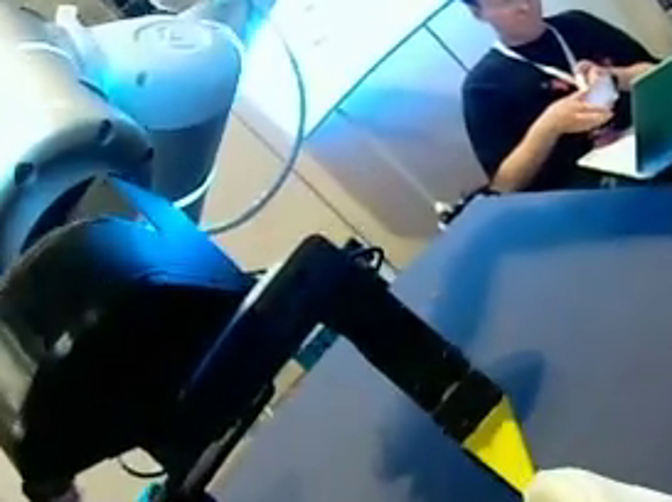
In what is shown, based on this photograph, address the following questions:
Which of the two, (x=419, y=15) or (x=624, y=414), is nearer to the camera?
(x=624, y=414)

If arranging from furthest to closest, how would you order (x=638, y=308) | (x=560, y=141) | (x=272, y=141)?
(x=272, y=141) → (x=560, y=141) → (x=638, y=308)

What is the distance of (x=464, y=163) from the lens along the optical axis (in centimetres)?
196.4

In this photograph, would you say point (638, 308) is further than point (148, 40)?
Yes

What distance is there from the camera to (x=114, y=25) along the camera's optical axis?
27.5cm

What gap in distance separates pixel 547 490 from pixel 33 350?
0.13 m

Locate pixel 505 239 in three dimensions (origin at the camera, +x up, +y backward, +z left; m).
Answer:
(0.019, -0.666, -0.221)

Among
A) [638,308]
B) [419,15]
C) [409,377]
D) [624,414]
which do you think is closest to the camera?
[409,377]

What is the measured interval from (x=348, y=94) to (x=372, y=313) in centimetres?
185.3

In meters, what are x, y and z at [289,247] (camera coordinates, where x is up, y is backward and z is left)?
(0.021, -2.256, 0.202)

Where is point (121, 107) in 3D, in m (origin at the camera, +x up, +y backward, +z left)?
(0.081, -0.254, 0.116)

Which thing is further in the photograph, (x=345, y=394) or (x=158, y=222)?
(x=345, y=394)

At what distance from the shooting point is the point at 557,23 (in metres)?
1.29

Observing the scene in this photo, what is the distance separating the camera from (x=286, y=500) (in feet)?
1.89

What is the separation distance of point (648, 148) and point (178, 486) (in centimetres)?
96.5

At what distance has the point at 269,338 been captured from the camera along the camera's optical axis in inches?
6.16

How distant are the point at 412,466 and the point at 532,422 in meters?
0.13

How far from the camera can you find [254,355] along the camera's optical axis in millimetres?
159

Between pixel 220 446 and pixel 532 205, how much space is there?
0.62 metres

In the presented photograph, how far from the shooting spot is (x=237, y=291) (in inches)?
6.43

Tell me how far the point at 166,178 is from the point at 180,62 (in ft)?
0.23

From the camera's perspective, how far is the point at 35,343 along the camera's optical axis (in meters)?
0.10

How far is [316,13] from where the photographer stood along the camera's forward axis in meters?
1.78
